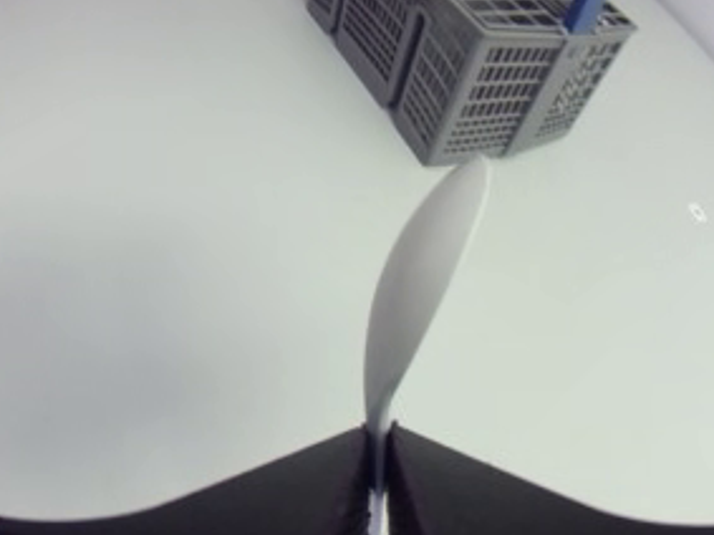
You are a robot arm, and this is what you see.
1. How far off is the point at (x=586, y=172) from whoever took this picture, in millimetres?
423
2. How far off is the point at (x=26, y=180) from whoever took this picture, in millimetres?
322
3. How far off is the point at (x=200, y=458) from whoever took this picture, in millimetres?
256
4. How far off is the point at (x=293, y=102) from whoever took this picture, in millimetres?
401
